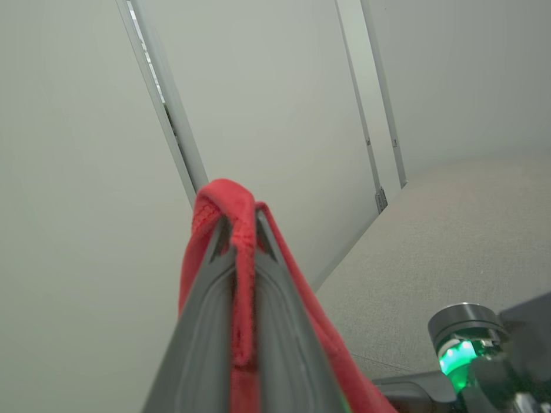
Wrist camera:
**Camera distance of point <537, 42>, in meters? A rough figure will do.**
~0.87 meters.

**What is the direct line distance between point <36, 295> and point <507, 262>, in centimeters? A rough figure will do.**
~83 centimeters.

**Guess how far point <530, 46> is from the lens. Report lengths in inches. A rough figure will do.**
~35 inches.

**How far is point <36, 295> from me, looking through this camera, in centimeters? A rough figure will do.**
~45 centimeters.

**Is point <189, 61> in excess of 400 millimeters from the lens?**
Yes.

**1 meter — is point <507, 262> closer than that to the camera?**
Yes.

